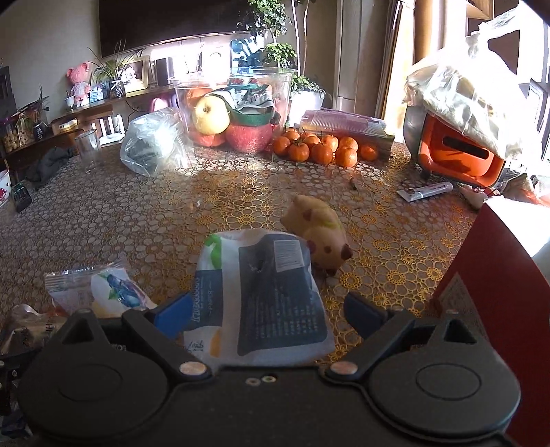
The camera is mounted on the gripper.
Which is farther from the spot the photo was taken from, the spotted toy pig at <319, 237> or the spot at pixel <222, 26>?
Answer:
spot at pixel <222, 26>
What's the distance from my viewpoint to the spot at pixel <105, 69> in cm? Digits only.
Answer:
129.8
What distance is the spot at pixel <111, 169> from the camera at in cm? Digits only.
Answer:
41.8
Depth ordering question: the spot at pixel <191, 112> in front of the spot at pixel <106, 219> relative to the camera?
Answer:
No.
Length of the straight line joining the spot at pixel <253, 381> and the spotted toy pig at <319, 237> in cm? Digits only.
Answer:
16.8
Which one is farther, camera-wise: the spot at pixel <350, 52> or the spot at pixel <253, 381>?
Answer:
spot at pixel <350, 52>
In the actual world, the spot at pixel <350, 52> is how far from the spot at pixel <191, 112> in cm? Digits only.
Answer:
131.6
